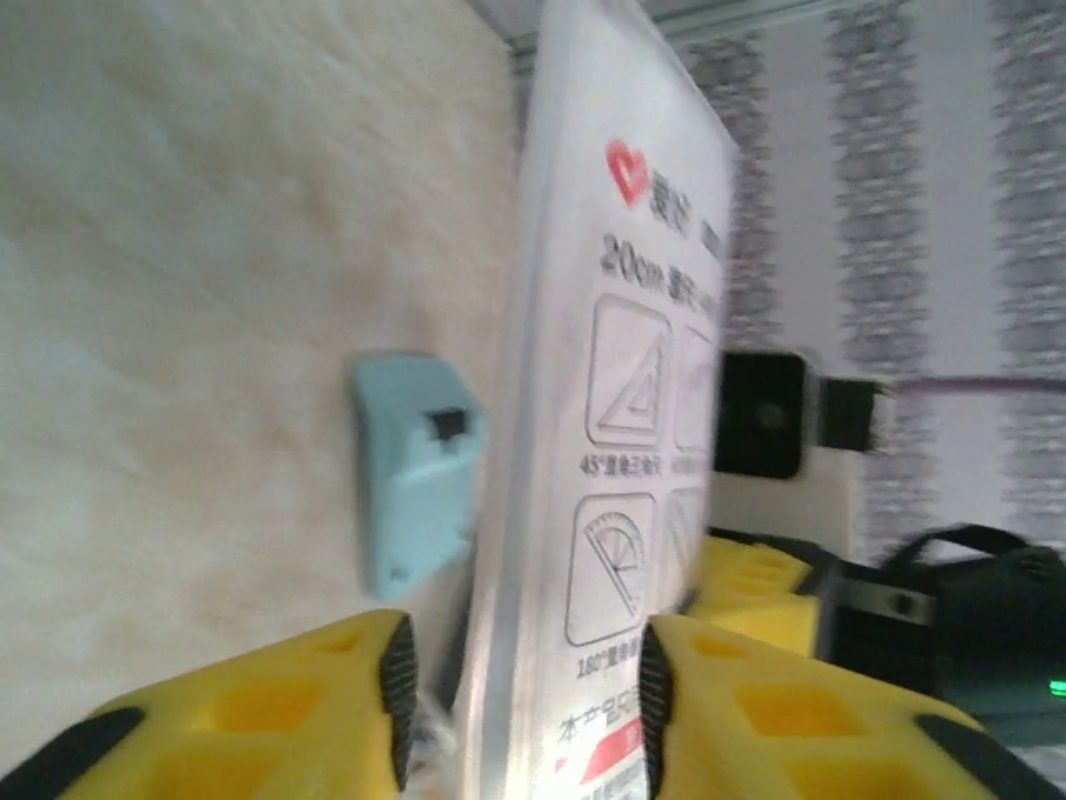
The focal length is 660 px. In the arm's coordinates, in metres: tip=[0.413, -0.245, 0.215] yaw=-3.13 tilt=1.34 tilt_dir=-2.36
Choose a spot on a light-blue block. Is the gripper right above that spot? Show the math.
Light-blue block: pixel (413, 475)
Going straight down, the gripper lands at: (515, 644)
Gap right in the picture ~ 0.256 m, ignoring height (the point only appears left of the landing spot because of the viewpoint)
Gap up in the picture ~ 0.080 m
Picture right, in the arm's axes = (cos(yaw), sin(yaw)) = (cos(-3.13), sin(-3.13)) = (-1.000, -0.012)
Picture up, in the arm's axes = (-sin(yaw), cos(yaw)) = (0.012, -1.000)
Move = gap right * picture right + gap up * picture up = 0.256 * (-1.000, -0.012) + 0.080 * (0.012, -1.000) = (-0.255, -0.083) m
New position = tip + move = (0.413, -0.245) + (-0.255, -0.083) = (0.158, -0.328) m
Distance to move = sqrt((-0.255)**2 + (-0.083)**2) = 0.268 m
Lined up (within 0.02 m)? 0.268 >= 0.02, so no
